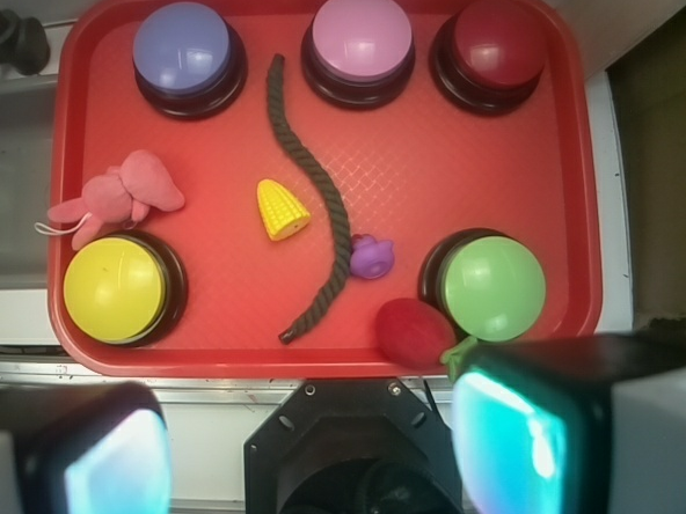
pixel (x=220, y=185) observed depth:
28.3 centimeters.
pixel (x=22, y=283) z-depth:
26.7 centimeters.
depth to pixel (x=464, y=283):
26.0 centimeters.
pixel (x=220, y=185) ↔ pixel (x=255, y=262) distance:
6.4 centimeters.
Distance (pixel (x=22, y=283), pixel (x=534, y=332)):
40.0 centimeters.
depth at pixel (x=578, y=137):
30.7 centimeters.
